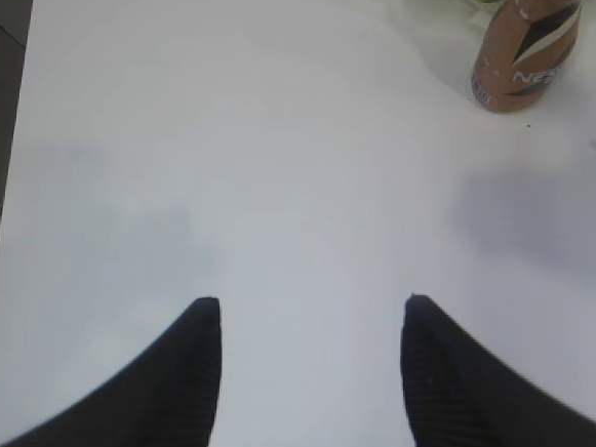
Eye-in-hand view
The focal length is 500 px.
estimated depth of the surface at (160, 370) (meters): 0.086
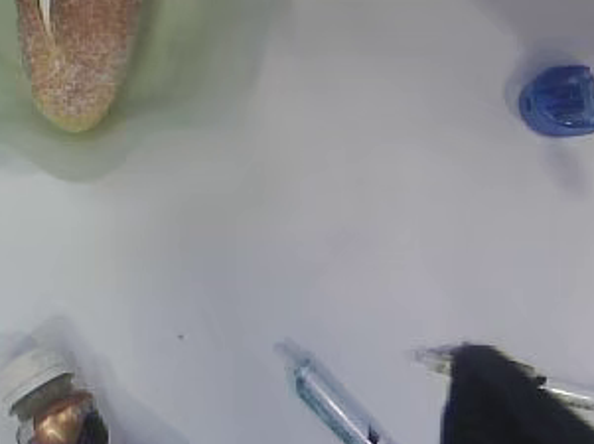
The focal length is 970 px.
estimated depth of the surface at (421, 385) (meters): 0.496
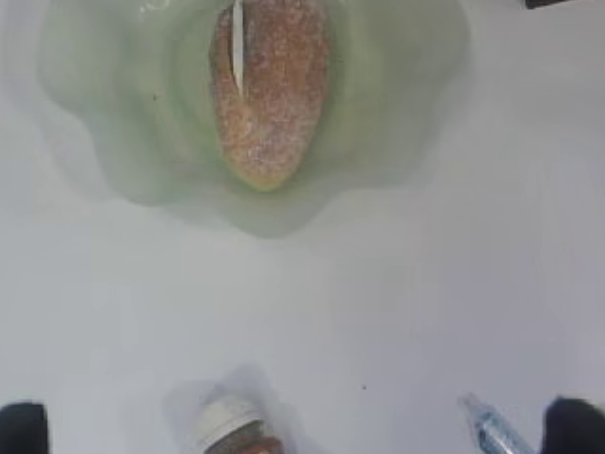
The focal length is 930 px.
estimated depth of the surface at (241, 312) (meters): 0.485
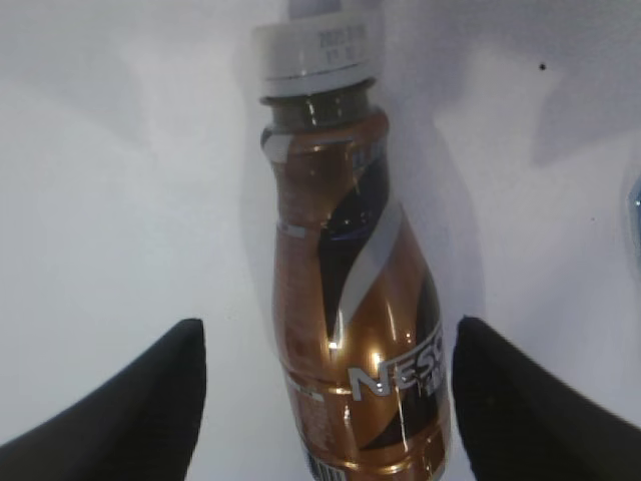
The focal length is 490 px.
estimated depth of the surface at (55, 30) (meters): 0.156
